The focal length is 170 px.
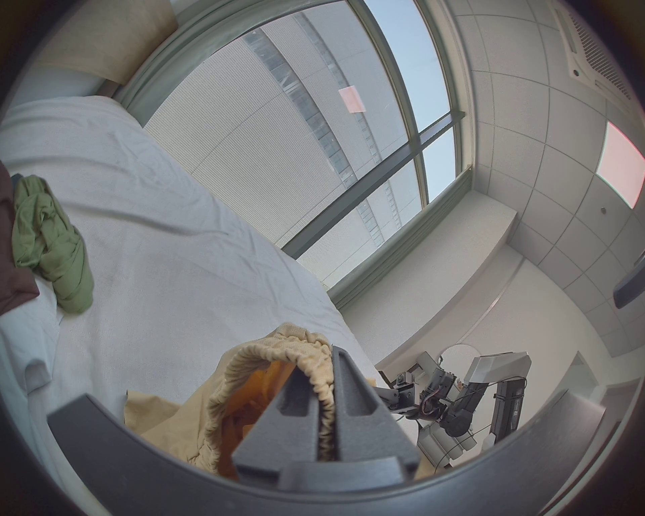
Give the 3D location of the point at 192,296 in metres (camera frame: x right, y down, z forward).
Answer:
(-0.276, 0.080, 0.312)

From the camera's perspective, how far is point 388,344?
1.72 meters

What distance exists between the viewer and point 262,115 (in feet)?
2.79

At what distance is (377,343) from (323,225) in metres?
1.41

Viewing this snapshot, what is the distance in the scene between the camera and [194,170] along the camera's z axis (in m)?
0.84

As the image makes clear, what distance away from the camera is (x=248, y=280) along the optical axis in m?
0.57

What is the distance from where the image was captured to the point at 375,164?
4.754ft

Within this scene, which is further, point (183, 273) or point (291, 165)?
point (291, 165)

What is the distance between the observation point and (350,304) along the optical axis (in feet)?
6.93

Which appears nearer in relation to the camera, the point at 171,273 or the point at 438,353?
the point at 171,273

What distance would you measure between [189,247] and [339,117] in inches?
51.02

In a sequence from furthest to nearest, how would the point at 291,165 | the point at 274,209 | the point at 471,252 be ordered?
the point at 471,252
the point at 274,209
the point at 291,165

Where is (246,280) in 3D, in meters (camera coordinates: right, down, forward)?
(-0.259, 0.074, 0.563)

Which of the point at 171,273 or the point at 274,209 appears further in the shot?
the point at 274,209

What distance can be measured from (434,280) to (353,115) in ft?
6.12

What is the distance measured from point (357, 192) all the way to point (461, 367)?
2522 mm

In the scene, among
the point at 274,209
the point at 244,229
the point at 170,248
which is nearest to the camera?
the point at 170,248

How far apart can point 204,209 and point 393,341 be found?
2.01m

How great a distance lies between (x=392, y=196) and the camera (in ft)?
5.50

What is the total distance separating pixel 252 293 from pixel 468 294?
283.8 cm

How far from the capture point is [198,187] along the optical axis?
72.0cm

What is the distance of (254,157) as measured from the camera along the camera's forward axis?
98.9 cm

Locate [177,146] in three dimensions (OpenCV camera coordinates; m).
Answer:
(-0.833, -0.646, 0.708)
